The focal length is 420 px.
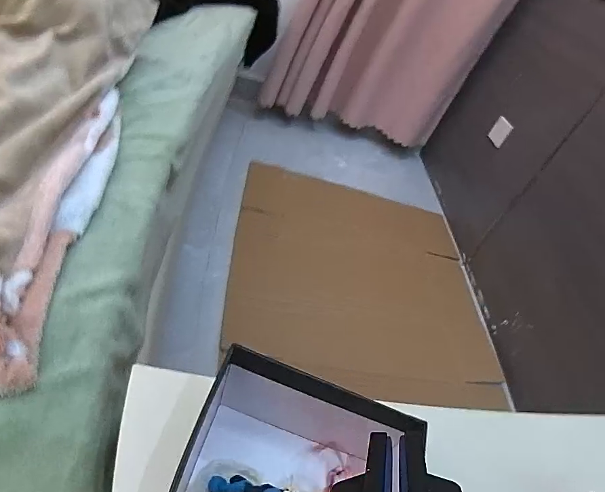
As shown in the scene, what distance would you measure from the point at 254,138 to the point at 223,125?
0.419ft

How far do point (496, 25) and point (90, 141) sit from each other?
4.827 feet

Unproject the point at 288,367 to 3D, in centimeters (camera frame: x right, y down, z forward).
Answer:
(-0.7, 5.6, 19.0)

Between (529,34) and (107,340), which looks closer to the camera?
(107,340)

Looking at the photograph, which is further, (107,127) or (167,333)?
(167,333)

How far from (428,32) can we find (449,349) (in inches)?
43.46

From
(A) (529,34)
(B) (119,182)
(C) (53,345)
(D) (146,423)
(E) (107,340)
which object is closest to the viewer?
(D) (146,423)

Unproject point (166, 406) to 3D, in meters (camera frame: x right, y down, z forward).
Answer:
(-0.079, 0.084, 0.212)

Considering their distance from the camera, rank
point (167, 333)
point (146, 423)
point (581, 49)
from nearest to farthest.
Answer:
point (146, 423)
point (167, 333)
point (581, 49)

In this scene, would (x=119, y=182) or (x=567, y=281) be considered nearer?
(x=119, y=182)

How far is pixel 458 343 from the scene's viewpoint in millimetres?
966

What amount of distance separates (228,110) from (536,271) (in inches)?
46.44

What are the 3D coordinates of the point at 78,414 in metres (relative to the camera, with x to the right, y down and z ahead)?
(-0.134, 0.085, 0.202)

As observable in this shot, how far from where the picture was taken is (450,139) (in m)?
1.51

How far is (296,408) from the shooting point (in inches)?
8.00

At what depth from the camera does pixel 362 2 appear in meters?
1.24

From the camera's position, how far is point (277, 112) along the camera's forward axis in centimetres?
160.0

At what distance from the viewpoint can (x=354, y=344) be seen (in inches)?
34.41

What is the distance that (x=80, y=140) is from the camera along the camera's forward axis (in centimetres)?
33.9

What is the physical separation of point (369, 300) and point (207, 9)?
825mm

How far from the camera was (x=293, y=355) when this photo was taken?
808 mm

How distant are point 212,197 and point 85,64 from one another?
2.365 ft

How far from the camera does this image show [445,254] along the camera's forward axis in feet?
4.08
